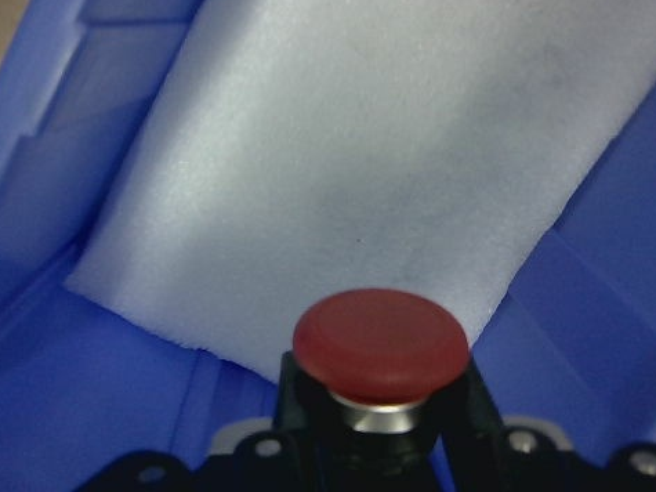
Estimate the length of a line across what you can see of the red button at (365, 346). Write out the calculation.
Physical size ~ 4.1 cm
Opposite edges: (293, 346), (467, 346)
Size in the image = 467 - 293 = 174 px
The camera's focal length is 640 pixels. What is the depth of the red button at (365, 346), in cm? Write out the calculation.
Distance from the camera = focal length * physical size / size in the image = 640 * 4.1 / 174 = 15.1 cm
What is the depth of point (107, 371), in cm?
24.4
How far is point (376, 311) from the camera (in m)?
0.164
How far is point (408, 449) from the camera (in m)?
0.143
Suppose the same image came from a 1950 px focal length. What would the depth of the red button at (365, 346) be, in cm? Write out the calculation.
Distance from the camera = focal length * physical size / size in the image = 1950 * 4.1 / 174 = 45.9 cm
